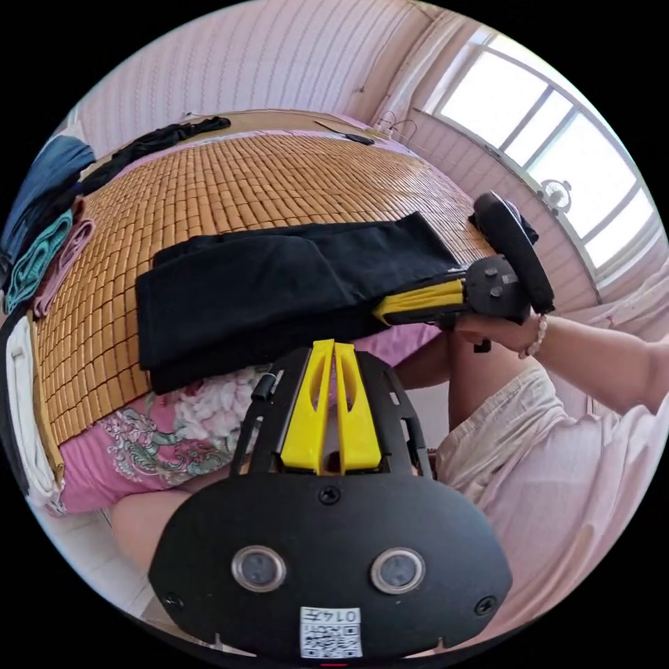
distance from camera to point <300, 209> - 424 mm
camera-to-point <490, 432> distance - 262 mm
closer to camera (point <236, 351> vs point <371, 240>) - point <236, 351>
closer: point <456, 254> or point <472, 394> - point <472, 394>
